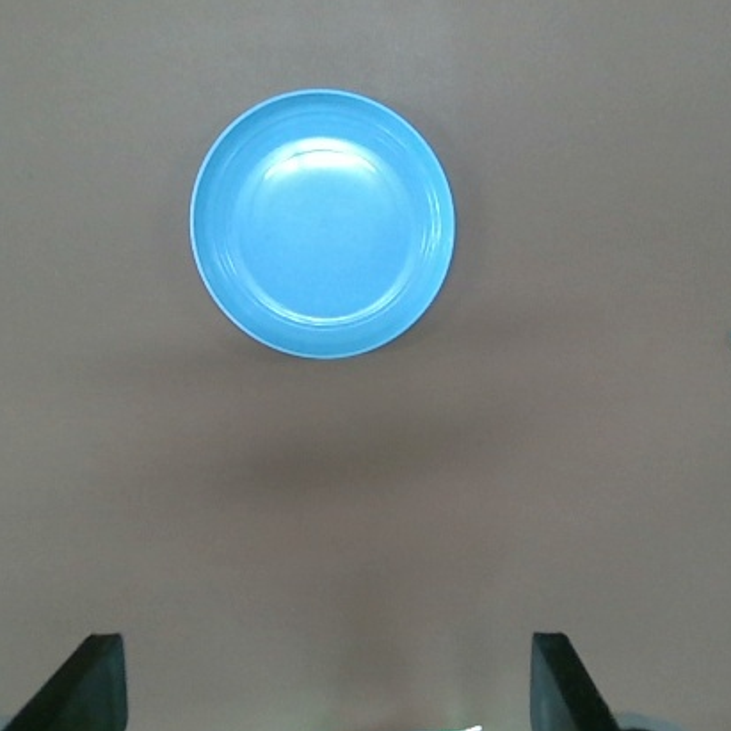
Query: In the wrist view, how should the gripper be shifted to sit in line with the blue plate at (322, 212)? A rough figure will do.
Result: Left: 3 centimeters, up: 16 centimeters
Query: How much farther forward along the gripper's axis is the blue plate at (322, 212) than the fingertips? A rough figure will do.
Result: 38 centimeters
